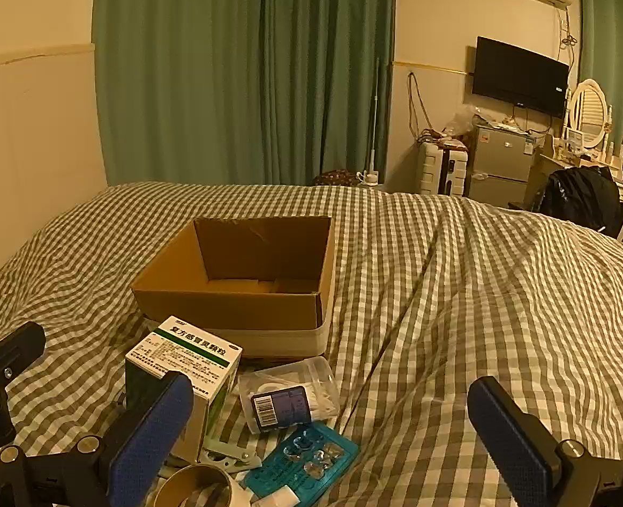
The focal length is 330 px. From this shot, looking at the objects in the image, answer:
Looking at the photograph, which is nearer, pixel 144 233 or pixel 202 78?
pixel 144 233

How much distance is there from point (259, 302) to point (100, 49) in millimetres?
1045

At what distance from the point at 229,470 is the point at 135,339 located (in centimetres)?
24.0

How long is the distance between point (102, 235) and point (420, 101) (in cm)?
211.2

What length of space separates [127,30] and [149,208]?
768 mm

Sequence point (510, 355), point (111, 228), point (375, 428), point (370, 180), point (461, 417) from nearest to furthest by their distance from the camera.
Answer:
point (461, 417) < point (510, 355) < point (375, 428) < point (111, 228) < point (370, 180)

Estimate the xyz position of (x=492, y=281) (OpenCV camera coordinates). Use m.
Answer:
(0.246, 0.035, 0.403)

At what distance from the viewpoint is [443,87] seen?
6.378ft

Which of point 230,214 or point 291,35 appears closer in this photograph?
point 230,214

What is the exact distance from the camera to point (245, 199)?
768 millimetres

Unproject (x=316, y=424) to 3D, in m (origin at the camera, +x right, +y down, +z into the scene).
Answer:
(0.003, 0.161, 0.285)

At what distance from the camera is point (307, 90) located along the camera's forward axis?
224.6 centimetres

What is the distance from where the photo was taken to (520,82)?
172.0 centimetres

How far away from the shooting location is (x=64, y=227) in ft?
1.938

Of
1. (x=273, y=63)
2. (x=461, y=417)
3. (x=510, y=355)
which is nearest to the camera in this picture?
(x=461, y=417)

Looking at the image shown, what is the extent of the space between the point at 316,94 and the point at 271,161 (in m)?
0.610

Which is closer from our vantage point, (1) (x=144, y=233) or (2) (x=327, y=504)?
(2) (x=327, y=504)

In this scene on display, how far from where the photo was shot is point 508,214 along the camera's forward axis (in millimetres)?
642

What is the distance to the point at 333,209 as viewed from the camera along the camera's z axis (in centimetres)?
69.9

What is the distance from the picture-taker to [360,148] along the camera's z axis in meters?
2.350

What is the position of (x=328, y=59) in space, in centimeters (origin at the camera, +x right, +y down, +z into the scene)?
(10.4, -142.2, 212.5)

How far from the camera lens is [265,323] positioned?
32.7 cm

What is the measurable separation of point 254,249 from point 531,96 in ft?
7.583
